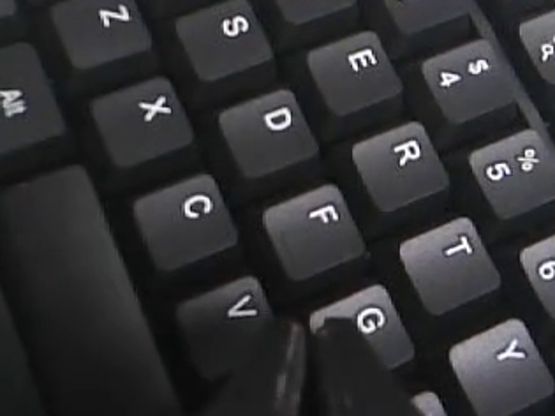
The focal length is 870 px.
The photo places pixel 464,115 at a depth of 15.6 centimeters.
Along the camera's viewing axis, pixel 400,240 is 14.8 centimeters out.
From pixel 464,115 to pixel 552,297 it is 3.5 centimeters.
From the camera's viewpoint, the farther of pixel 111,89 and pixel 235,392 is pixel 111,89.
